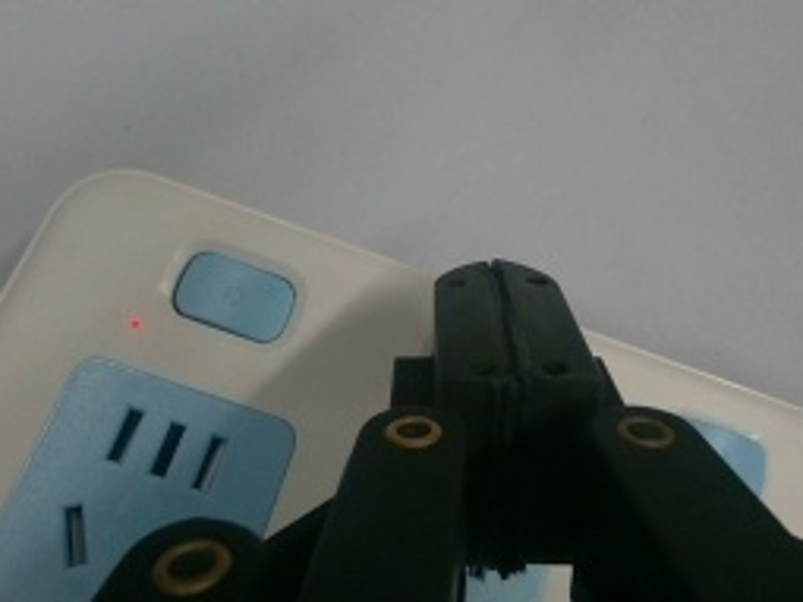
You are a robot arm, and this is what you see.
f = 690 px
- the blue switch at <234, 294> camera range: 109 millimetres
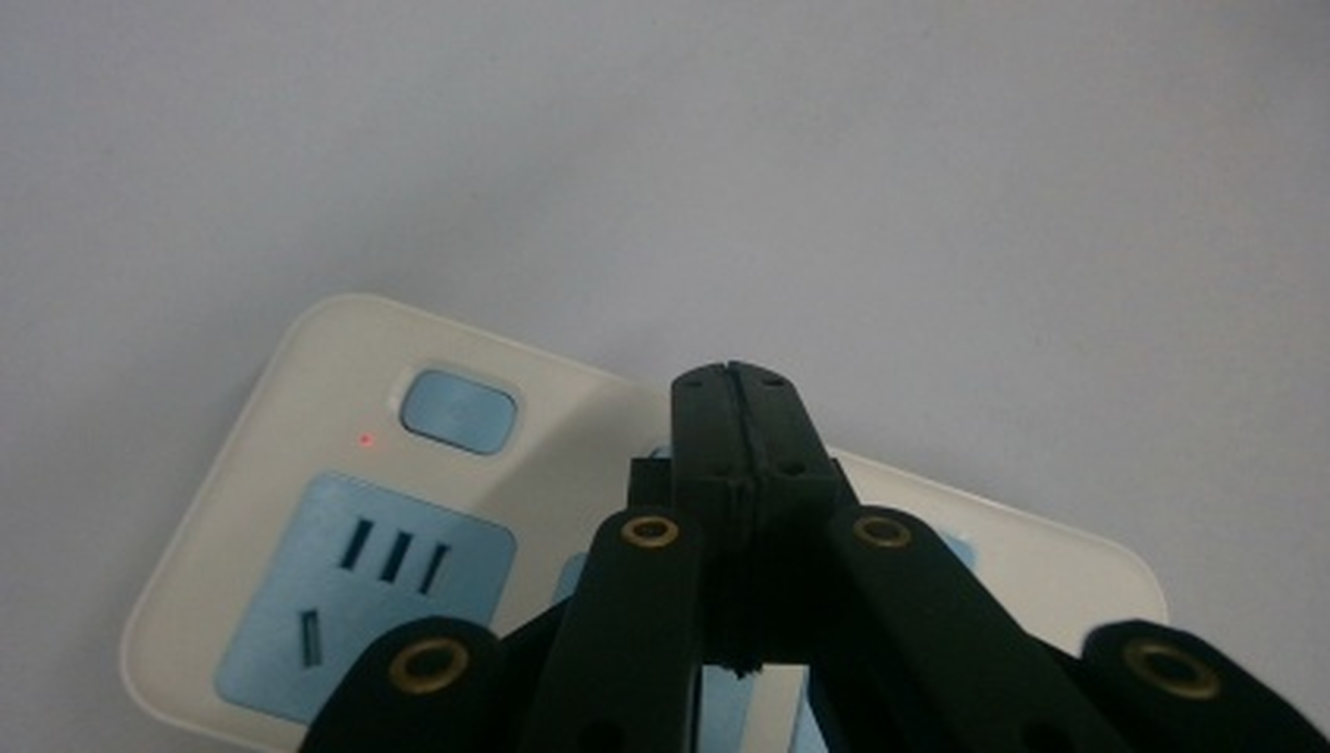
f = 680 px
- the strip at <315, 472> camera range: 108 millimetres
